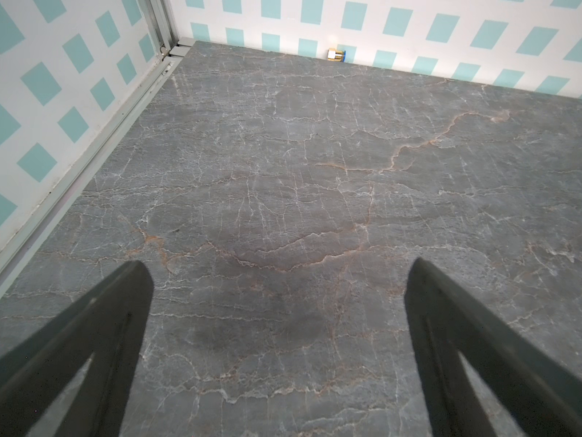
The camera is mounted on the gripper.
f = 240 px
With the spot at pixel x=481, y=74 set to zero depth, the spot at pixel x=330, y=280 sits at -7.4 in.
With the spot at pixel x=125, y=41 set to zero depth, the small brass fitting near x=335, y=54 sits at 2.8 in.
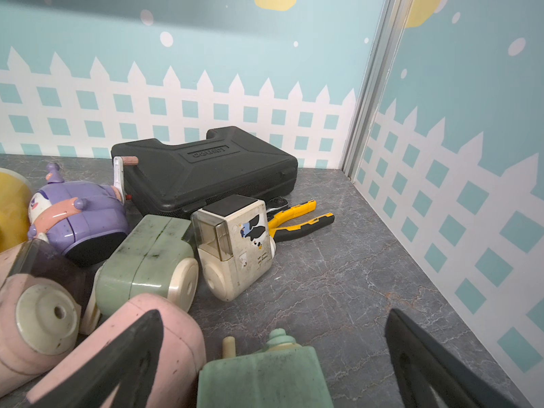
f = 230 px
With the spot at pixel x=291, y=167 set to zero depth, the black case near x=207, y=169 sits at -2.4 in.
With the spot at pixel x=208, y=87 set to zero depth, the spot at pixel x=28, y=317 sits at -12.1 in.
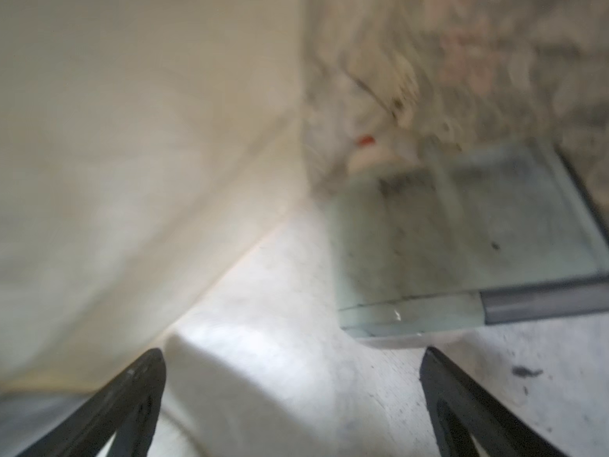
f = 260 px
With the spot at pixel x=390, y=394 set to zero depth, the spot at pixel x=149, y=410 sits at -2.3 in.
